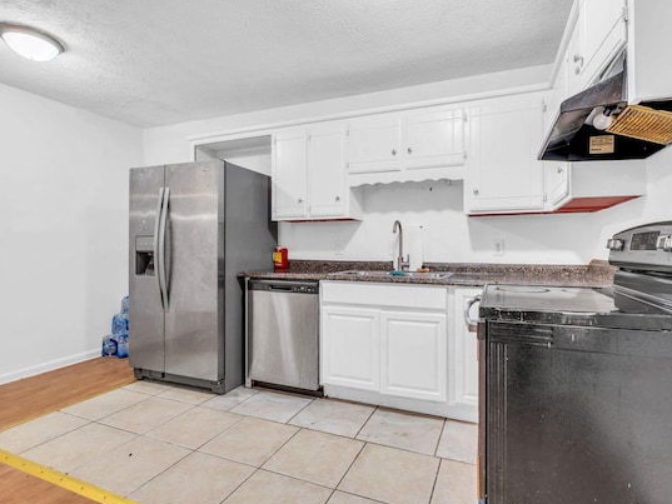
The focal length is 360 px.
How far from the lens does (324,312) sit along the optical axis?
105 inches

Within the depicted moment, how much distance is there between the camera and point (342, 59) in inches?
104

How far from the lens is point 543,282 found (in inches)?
84.4

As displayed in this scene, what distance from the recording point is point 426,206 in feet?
9.76

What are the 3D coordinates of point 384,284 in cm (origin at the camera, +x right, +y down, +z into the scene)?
(34, 22, 245)

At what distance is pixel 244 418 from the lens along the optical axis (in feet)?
8.07

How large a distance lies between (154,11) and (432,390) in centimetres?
291

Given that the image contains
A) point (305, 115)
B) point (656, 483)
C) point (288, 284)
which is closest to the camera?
point (656, 483)

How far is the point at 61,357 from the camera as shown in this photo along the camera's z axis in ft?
11.7

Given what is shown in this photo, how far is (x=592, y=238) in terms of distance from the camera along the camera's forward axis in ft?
7.89

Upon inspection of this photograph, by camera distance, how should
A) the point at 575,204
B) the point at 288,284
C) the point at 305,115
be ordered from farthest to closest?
1. the point at 305,115
2. the point at 288,284
3. the point at 575,204

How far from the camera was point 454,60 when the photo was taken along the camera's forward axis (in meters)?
2.61

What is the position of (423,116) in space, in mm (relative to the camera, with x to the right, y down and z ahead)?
(669, -1023, 2649)

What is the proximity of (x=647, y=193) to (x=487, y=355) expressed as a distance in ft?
3.77

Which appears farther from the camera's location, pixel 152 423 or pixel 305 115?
pixel 305 115

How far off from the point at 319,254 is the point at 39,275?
8.34ft

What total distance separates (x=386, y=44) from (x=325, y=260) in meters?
1.82

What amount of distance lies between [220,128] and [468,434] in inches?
145

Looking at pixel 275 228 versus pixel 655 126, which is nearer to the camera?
pixel 655 126

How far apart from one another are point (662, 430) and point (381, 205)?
247 centimetres

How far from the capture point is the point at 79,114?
373cm

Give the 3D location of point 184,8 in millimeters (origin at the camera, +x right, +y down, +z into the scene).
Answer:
(-875, -1424, 2132)

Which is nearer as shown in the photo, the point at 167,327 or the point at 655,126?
the point at 655,126
